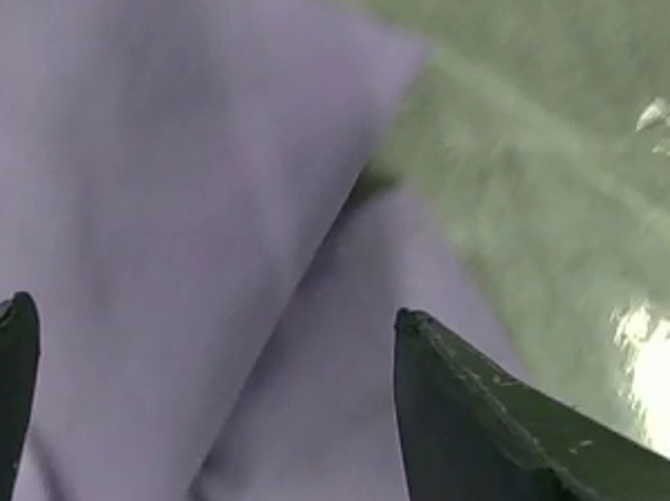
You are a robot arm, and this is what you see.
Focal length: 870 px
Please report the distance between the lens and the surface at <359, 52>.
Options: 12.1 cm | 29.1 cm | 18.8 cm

18.8 cm

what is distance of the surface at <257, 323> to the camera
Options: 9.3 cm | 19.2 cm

19.2 cm

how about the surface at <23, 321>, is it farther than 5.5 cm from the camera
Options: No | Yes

Yes

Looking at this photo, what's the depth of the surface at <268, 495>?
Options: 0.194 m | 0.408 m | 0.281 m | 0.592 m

0.194 m

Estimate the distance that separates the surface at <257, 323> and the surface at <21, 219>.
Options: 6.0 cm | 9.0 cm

6.0 cm

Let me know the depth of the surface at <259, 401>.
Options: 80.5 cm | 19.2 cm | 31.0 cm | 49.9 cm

19.2 cm

